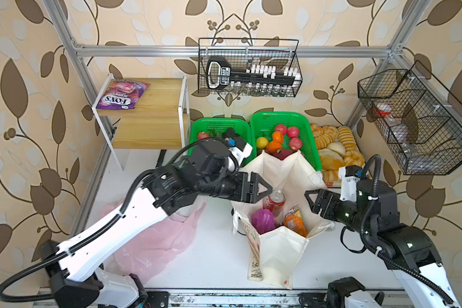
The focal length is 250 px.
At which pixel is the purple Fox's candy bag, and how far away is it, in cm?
(121, 94), 85.1 cm
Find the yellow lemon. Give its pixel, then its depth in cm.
(262, 142), 112.5 cm
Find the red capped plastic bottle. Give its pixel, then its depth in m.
(383, 110), 0.818 m
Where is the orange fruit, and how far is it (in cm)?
(277, 136), 113.8 cm
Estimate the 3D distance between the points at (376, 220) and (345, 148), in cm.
68.0
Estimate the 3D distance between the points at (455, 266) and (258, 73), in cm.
81.3
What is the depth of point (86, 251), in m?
0.401
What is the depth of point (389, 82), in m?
0.960
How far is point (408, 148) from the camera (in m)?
0.731
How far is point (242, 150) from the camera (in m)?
0.575
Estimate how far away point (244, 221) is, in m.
0.659
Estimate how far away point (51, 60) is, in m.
0.848
